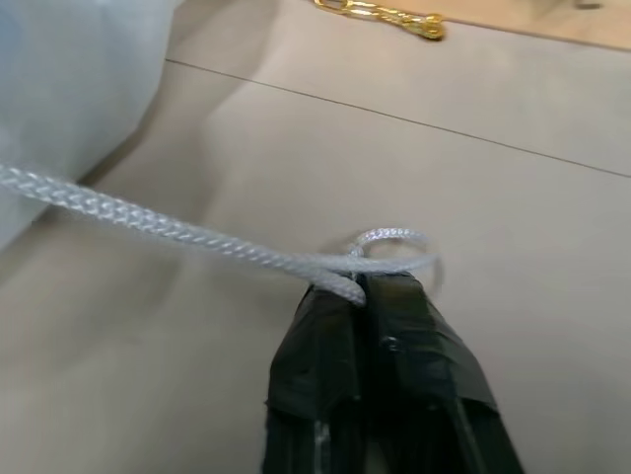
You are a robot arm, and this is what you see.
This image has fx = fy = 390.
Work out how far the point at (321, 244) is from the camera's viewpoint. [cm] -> 10.8 cm
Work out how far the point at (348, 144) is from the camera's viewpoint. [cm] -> 14.5 cm
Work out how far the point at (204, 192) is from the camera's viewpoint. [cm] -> 12.4 cm
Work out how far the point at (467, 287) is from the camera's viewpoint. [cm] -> 10.2 cm
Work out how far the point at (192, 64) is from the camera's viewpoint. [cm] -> 18.4 cm
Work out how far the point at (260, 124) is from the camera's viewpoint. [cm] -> 15.2 cm
